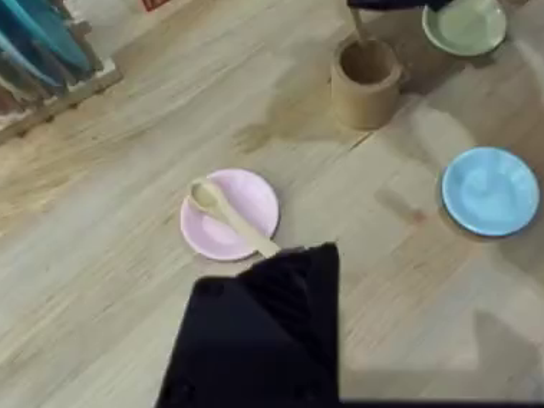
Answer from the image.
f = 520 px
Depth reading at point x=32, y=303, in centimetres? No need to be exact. 43 cm
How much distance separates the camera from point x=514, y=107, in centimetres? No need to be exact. 45 cm
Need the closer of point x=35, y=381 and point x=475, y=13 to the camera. point x=35, y=381
